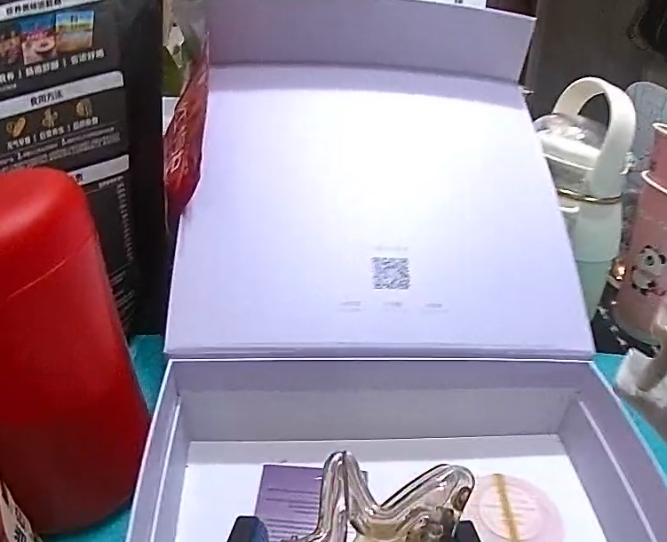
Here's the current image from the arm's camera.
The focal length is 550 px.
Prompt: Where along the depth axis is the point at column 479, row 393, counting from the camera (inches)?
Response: 10.7 in.

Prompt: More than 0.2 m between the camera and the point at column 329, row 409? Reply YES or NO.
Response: YES.

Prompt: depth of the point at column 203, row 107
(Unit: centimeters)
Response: 32.4 cm.

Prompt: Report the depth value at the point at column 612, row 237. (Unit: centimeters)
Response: 35.7 cm.

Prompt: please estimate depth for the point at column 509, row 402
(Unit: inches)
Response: 10.8 in.

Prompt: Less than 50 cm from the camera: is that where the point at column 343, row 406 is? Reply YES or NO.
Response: YES.

